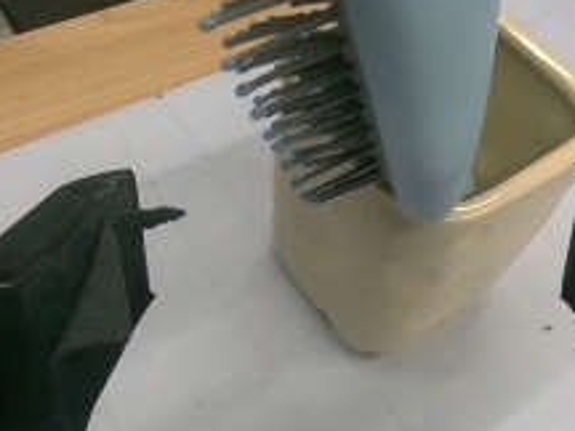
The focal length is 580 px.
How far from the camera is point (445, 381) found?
0.760 feet

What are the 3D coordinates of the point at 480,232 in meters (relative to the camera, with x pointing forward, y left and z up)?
(0.153, -0.052, -0.005)

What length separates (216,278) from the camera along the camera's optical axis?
0.252 meters

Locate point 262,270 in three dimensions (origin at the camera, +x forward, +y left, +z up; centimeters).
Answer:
(25.5, 1.1, -2.4)

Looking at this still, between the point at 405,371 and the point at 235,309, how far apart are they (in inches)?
2.97

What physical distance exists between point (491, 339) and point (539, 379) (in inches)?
1.00

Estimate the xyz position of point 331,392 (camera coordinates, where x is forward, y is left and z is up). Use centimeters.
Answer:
(22.7, -1.8, -7.1)

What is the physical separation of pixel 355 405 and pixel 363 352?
23 millimetres

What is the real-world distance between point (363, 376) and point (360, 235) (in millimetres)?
86

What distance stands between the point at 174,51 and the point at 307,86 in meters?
0.254

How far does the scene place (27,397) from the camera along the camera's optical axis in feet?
0.247

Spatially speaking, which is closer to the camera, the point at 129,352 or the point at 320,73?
the point at 320,73

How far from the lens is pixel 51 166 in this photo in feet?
0.912

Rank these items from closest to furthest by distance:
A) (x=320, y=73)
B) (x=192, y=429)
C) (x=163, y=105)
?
1. (x=320, y=73)
2. (x=192, y=429)
3. (x=163, y=105)

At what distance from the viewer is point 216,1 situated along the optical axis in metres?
0.380

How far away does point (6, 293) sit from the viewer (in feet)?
0.233

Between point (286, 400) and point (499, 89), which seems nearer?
point (499, 89)

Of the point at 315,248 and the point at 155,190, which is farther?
the point at 155,190

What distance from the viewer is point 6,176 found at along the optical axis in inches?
10.75

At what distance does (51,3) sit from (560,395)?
138.9 centimetres

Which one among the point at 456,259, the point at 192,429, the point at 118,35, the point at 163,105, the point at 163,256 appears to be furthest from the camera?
the point at 118,35

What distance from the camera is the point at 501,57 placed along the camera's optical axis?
0.192 metres

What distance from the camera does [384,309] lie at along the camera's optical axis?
0.191m
